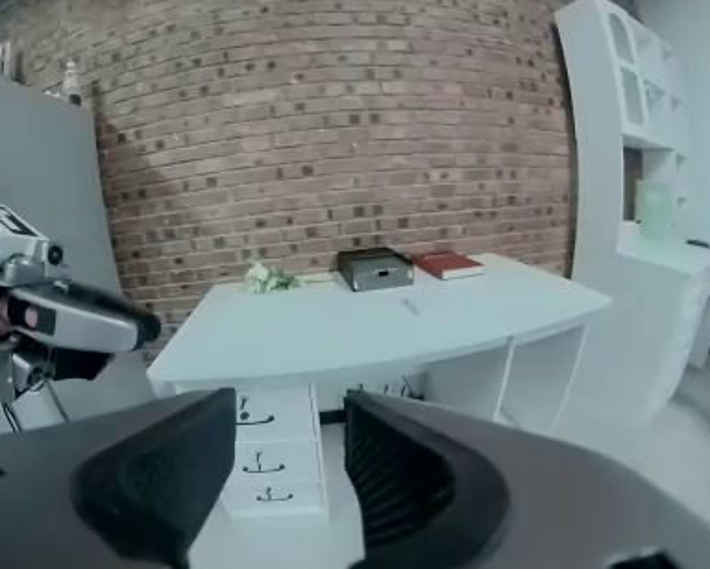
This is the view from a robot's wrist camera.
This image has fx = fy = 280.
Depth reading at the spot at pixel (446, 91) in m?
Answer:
0.990 metres
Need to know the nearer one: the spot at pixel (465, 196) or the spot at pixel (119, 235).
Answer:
the spot at pixel (119, 235)
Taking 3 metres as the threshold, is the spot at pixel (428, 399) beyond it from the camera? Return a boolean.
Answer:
false
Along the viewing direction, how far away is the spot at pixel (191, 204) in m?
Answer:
0.902 metres
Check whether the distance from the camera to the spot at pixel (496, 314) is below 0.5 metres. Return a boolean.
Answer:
false
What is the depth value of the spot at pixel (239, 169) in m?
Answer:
0.908 metres
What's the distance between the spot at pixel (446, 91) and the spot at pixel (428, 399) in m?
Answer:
1.317 metres
